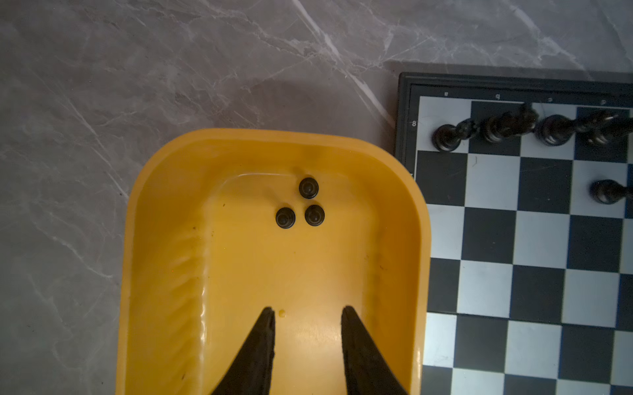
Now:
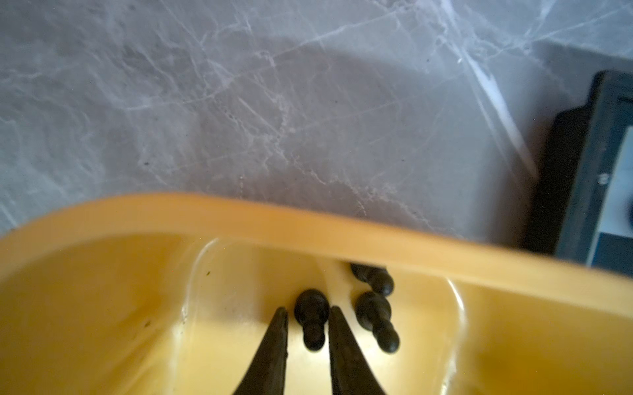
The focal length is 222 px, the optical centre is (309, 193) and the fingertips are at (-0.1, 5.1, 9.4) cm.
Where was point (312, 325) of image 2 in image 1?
[283, 217]
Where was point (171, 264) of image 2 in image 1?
[205, 199]
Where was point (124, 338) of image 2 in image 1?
[185, 227]
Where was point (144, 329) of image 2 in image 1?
[193, 230]
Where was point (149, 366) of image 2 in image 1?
[195, 254]
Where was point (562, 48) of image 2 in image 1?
[399, 63]
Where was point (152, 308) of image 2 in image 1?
[196, 220]
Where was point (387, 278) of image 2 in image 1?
[310, 183]
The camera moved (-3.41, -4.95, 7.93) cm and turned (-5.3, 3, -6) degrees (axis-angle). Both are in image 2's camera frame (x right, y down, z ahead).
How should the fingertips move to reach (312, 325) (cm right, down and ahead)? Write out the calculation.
Same point in image 1: (283, 217)
Lens distortion: small
Without the rotation = (283, 217) rotated by (5.3, -3, 6) degrees = (270, 193)
Disparity in y = 193 - 325 = -132 px
Pixels from centre = 193 - 193 = 0 px
Depth = (focal length * move down - pixels from centre * move ahead) / disparity = (222 * (-4.95) - 0 * 7.93) / (-132) = (-1098.9 - 0) / (-132) = -1098.9 / (-132) = 8.3 cm
Right of the camera: about 0.1 cm
Down from the camera: about 4.6 cm
From the fingertips = (right, down, depth) - fingertips = (0.1, 4.6, 8.3) - (-0.1, 5.1, 9.4) = (0.2, -0.5, -1.1) cm
If I closed now, would that point be between the fingertips? yes
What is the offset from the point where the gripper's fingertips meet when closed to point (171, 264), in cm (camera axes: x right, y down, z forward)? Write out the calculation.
Same point in image 1: (205, 199)
Lens distortion: small
Without the rotation = (205, 199) rotated by (5.3, -3, 6) degrees = (191, 166)
Disparity in y = 166 - 264 = -98 px
Pixels from centre = 166 - 193 = -27 px
Depth = (focal length * move down - pixels from centre * move ahead) / disparity = (222 * (-4.95) - (-27) * 7.93) / (-98) = (-1098.9 - (-214.11)) / (-98) = -884.79 / (-98) = 9.0 cm
Right of the camera: about -5.6 cm
Down from the camera: about 2.7 cm
From the fingertips = (right, down, depth) - fingertips = (-5.6, 2.7, 9.0) - (-0.1, 5.1, 9.4) = (-5.5, -2.4, -0.4) cm
If I closed now, would that point be between the fingertips? no
